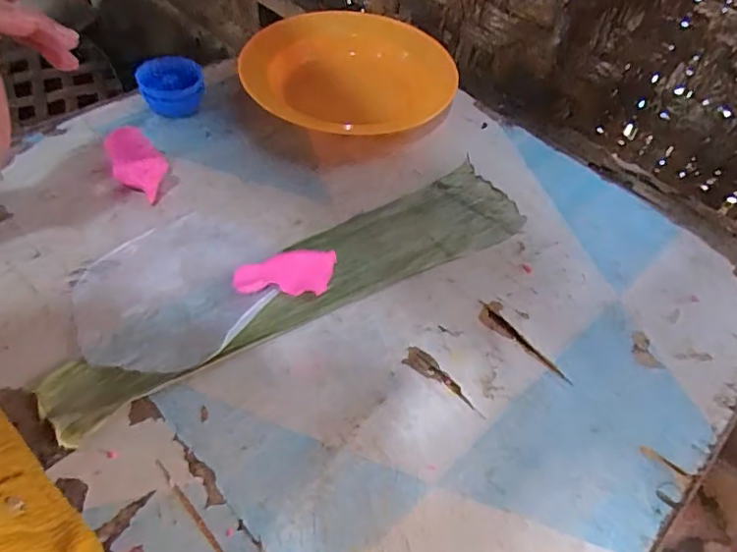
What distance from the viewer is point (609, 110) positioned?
709mm

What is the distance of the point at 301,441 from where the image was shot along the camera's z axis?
13.84 inches

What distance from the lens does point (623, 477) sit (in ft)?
1.162

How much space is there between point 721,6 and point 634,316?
0.360 metres

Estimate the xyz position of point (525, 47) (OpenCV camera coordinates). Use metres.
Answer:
(0.213, -0.311, 0.744)

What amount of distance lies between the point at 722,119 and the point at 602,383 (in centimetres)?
41.6

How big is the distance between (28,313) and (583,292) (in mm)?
423

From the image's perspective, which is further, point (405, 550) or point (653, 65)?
point (653, 65)

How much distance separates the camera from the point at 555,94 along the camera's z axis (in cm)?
74.8

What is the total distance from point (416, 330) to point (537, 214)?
0.174 metres

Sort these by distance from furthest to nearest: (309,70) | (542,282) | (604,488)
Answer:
(309,70)
(542,282)
(604,488)

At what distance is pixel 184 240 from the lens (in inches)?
17.55

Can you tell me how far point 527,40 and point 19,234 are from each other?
0.643m

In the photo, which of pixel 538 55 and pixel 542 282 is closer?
pixel 542 282

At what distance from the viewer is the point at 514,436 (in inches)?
14.48

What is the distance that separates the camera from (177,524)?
312 millimetres

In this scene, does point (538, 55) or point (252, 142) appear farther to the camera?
point (538, 55)

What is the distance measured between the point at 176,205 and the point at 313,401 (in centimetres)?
21.5

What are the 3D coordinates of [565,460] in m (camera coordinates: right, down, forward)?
(0.130, 0.121, 0.360)

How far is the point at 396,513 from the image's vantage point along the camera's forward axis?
0.331 metres

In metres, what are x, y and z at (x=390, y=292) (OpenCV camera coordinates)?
(0.018, 0.013, 0.438)

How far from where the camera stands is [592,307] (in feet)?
1.443

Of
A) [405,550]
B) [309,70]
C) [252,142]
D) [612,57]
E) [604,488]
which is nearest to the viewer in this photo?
[405,550]
